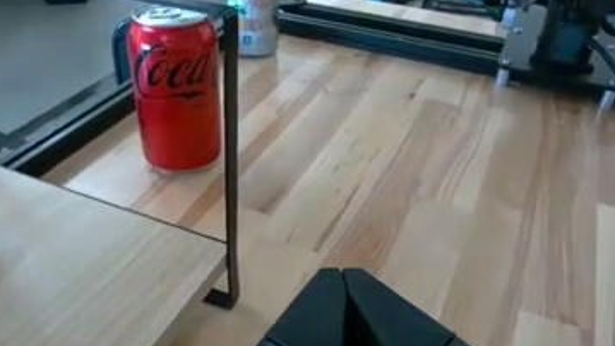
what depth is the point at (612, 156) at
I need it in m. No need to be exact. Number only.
0.50
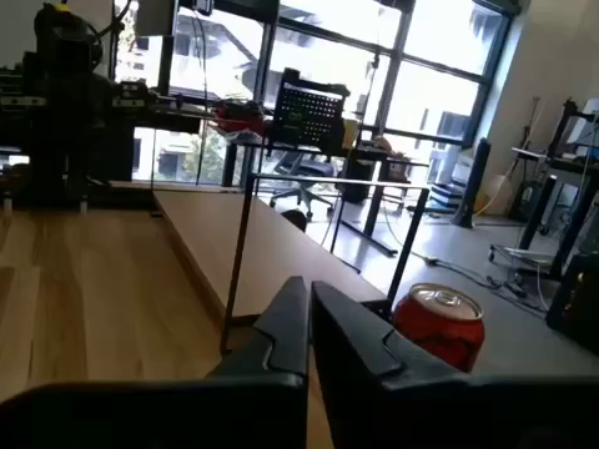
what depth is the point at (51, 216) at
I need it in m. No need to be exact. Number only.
0.61
